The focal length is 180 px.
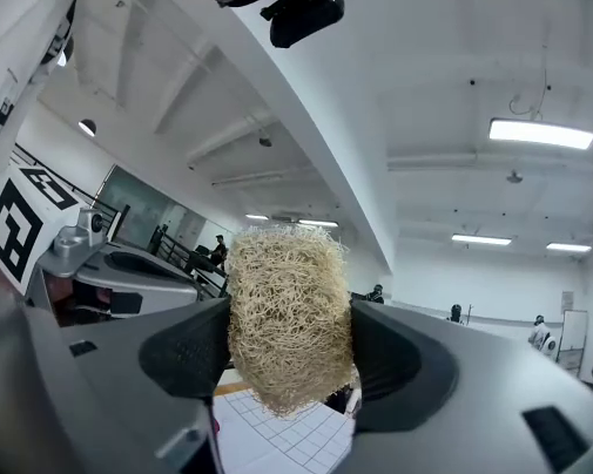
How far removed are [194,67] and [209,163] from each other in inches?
129.14

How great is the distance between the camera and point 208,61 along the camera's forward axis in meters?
1.786

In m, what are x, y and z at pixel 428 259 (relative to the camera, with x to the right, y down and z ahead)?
(3.312, 0.641, 3.938)

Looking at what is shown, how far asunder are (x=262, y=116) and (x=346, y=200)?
88.96 inches

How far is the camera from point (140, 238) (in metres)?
5.351

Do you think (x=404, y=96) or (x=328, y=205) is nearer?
(x=404, y=96)

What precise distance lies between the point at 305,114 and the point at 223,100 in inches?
109.31

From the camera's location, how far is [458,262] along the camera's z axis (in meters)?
3.476

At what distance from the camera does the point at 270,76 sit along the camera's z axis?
0.704 metres

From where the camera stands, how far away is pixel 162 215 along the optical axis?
5762mm

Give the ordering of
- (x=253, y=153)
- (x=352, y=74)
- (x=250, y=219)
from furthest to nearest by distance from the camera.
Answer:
(x=250, y=219), (x=253, y=153), (x=352, y=74)

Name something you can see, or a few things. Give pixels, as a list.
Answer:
- scrubber (289, 316)

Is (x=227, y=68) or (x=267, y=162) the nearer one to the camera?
(x=227, y=68)

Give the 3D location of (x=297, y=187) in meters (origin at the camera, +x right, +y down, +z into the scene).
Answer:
(0.028, -1.216, 4.227)

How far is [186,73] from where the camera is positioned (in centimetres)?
200.5

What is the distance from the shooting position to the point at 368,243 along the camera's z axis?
102.39 inches

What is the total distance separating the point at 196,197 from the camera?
604.3cm

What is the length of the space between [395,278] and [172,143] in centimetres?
778.1
